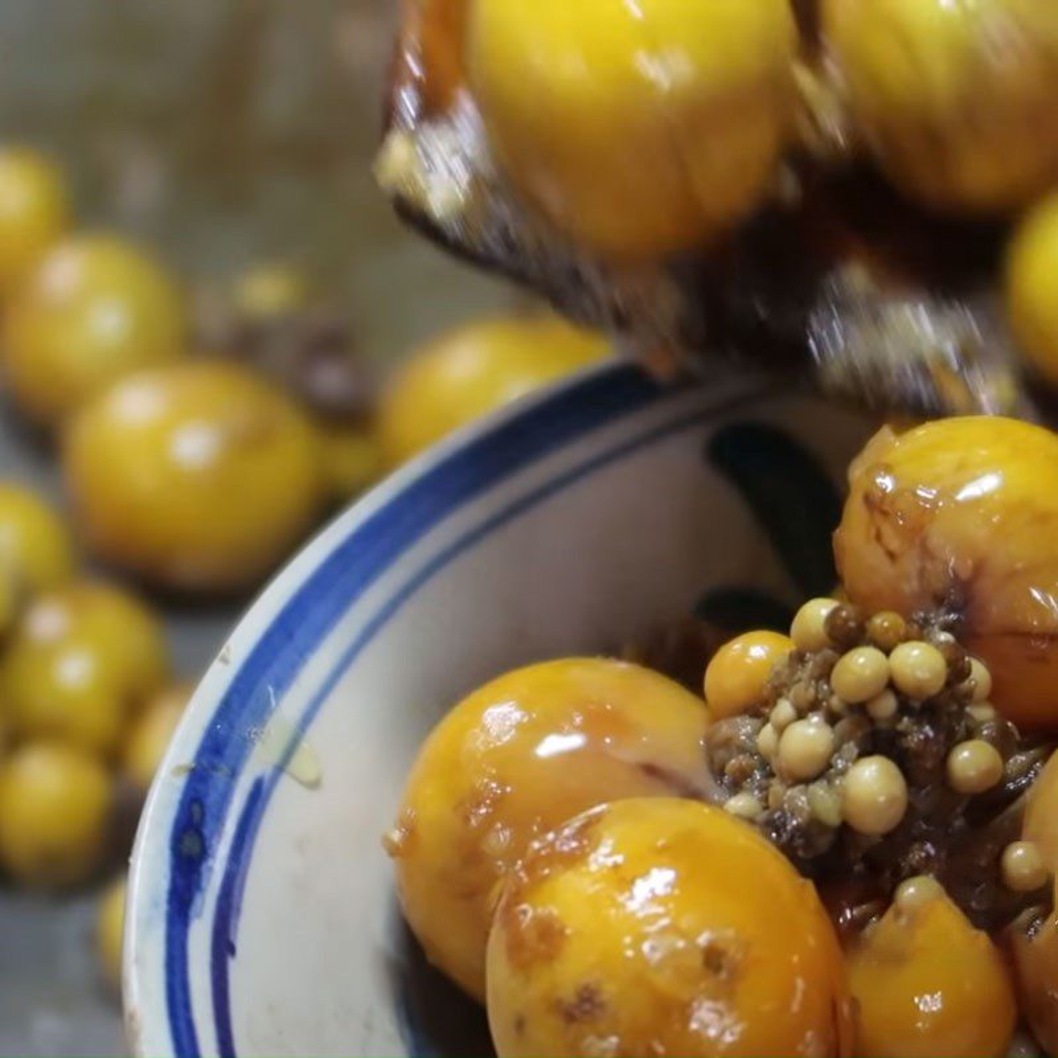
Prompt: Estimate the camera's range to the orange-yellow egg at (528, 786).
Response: Roughly 204 mm

